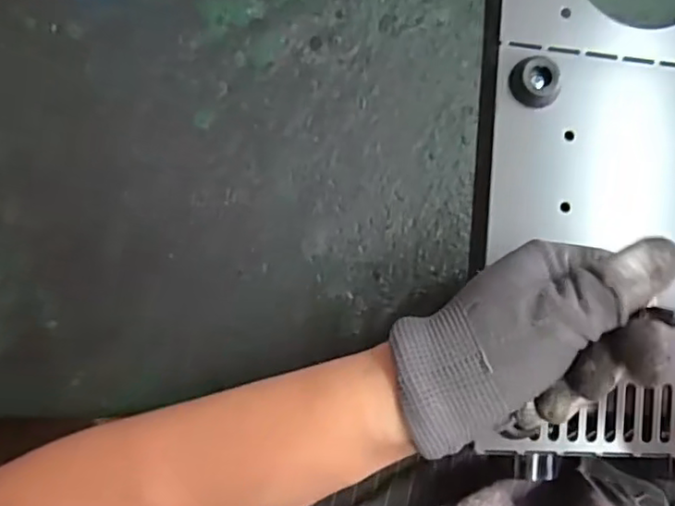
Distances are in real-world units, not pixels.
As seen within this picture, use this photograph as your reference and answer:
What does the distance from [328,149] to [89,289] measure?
0.13 m

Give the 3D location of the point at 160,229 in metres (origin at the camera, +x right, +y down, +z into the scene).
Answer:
(-0.079, -0.011, 0.335)

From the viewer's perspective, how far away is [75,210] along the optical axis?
340 mm

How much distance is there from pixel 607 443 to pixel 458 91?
0.650 feet

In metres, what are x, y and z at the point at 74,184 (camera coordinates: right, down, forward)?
(-0.118, -0.032, 0.341)

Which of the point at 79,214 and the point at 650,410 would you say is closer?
the point at 650,410

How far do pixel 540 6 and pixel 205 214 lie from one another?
0.646 feet

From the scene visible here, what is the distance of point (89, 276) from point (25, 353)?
0.146 feet

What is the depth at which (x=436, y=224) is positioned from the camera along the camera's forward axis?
324mm

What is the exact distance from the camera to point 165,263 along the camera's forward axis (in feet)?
1.09

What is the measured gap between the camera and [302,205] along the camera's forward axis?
329 millimetres

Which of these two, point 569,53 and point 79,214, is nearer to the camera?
point 569,53

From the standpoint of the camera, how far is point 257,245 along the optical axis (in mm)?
330

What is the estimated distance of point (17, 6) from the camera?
344 mm

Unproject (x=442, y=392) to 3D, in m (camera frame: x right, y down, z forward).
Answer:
(0.039, 0.051, 0.226)

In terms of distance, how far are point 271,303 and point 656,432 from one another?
0.21 metres

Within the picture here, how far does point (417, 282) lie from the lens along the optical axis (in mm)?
323

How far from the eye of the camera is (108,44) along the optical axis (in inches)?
13.35

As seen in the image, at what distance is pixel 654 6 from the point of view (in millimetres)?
318

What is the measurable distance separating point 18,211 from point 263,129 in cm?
11.7
